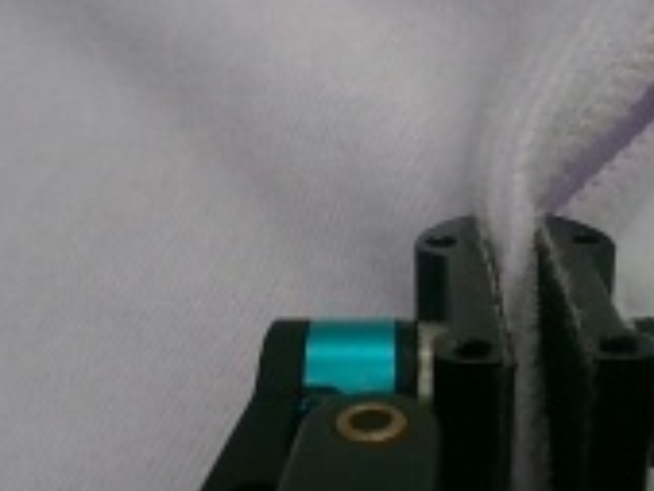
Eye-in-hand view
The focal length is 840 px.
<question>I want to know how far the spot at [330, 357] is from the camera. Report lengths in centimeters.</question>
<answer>8.4 cm.</answer>
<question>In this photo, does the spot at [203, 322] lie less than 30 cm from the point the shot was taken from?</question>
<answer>Yes.</answer>
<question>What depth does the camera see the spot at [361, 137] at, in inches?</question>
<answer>5.0 in.</answer>
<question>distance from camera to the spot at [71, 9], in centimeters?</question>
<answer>17.5 cm.</answer>
